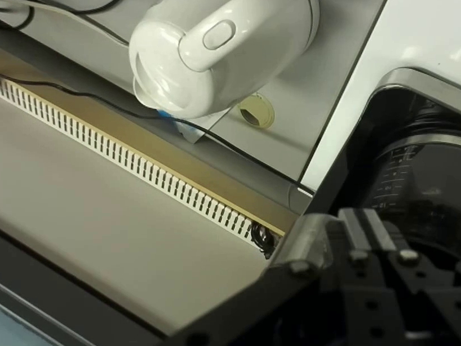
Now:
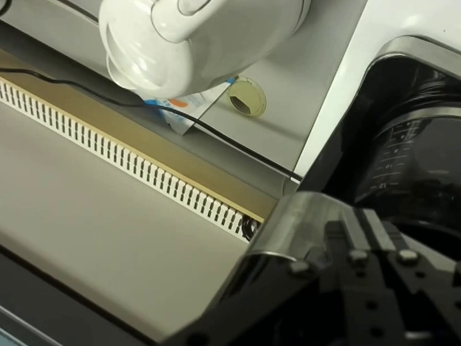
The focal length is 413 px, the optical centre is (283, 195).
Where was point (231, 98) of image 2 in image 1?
[242, 110]
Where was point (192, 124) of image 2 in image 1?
[203, 134]
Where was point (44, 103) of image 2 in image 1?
[66, 114]
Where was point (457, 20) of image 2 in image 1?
[450, 55]
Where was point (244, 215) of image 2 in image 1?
[253, 221]
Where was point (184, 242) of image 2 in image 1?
[196, 245]
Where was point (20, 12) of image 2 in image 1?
[40, 25]
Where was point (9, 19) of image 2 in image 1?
[29, 31]
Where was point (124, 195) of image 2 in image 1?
[140, 201]
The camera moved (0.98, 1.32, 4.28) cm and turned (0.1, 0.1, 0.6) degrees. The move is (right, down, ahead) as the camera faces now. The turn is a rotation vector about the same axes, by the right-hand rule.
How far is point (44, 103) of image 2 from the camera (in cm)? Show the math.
Same point in image 1: (66, 114)
Lens distortion: small
Without the rotation = (66, 114) rotated by (-0.1, -0.1, -0.6) degrees = (64, 117)
Parallax in x = 64 - 44 = 20 px
Pixels from centre = 64 - 283 = -219 px
Depth = (focal length · move right - pixels from centre · move ahead) / parallax = (413 · 0.98 - (-219) · 4.28) / 20 = (404.74 - (-937.32)) / 20 = 1342.06 / 20 = 67.1 cm
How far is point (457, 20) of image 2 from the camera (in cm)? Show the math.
Same point in image 1: (450, 55)
Lens distortion: small
Without the rotation = (450, 55) rotated by (-0.1, -0.1, -0.6) degrees = (448, 54)
Parallax in y = 54 - 20 = 34 px
Pixels from centre = 54 - 195 = -141 px
Depth = (focal length · move down - pixels from centre · move ahead) / parallax = (413 · 1.32 - (-141) · 4.28) / 34 = (545.16 - (-603.48)) / 34 = 1148.64 / 34 = 33.8 cm
